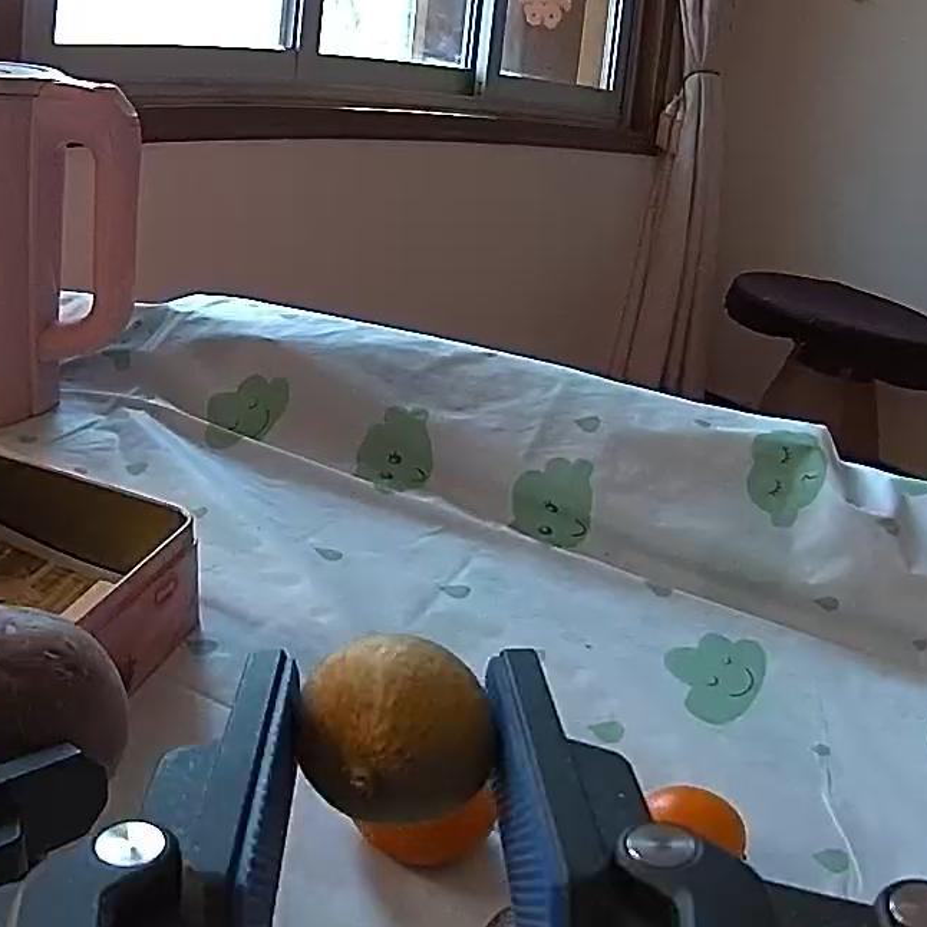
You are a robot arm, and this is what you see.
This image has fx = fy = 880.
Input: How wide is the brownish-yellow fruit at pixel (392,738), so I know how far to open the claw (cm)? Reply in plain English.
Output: 2.4cm or so.
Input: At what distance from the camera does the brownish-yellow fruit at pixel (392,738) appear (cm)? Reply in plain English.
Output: It's about 10.3cm away.
